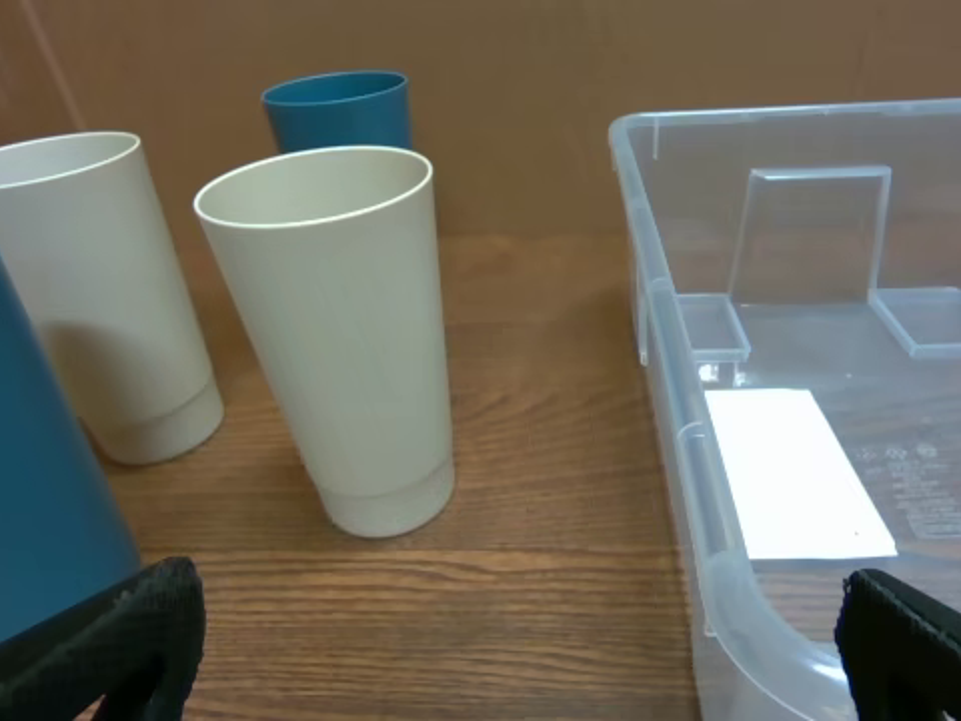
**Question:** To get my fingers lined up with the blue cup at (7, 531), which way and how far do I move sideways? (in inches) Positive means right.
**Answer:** -6.9

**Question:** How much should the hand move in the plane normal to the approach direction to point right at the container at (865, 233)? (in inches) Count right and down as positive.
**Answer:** [8.9, 1.6]

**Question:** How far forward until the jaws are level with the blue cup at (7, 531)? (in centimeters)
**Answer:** 9.9

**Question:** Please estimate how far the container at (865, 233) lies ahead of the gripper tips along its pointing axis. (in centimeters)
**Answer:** 35.4

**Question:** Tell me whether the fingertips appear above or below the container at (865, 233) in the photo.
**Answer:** below

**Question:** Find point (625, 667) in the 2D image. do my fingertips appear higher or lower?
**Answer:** higher

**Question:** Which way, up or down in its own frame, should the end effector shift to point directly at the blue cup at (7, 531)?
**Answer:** down

